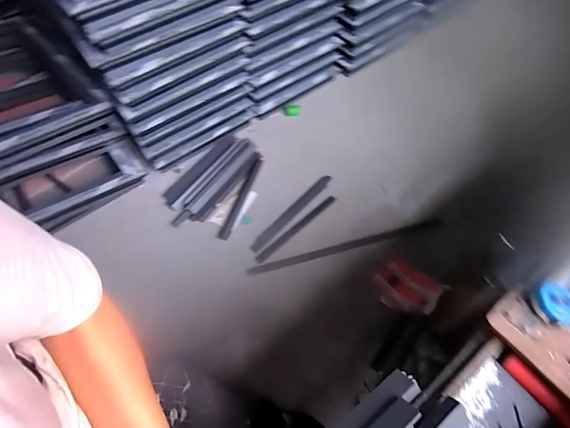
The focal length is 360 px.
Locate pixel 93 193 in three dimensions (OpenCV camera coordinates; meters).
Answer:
(-0.754, -0.082, 1.446)

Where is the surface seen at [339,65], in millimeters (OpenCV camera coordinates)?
(288, -780, 1907)

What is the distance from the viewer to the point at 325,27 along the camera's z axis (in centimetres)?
170.1

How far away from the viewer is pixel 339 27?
1.75 metres

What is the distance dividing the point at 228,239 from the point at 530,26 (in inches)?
63.39

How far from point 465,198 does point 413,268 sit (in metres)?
0.35

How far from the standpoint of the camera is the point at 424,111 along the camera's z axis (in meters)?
1.70

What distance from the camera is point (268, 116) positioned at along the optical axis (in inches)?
72.34

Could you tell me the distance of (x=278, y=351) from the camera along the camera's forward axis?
4.284 ft

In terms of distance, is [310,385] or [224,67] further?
[224,67]

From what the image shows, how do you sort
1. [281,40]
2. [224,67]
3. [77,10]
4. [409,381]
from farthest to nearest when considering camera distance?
1. [281,40]
2. [224,67]
3. [77,10]
4. [409,381]

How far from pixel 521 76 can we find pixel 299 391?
156.6cm

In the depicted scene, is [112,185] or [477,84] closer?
[112,185]

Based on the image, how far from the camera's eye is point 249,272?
4.825 ft

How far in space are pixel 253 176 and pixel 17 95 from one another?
4.491ft

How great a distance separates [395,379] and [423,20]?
2.20 m

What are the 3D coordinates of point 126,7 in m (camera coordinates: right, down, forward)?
(-0.475, -0.620, 1.102)

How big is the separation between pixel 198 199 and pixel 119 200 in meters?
0.33

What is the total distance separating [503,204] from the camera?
4.473ft

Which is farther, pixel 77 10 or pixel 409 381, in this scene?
pixel 77 10

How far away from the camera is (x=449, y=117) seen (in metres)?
1.64

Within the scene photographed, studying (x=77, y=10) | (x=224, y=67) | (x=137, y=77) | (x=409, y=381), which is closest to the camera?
(x=409, y=381)

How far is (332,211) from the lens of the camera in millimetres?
1577
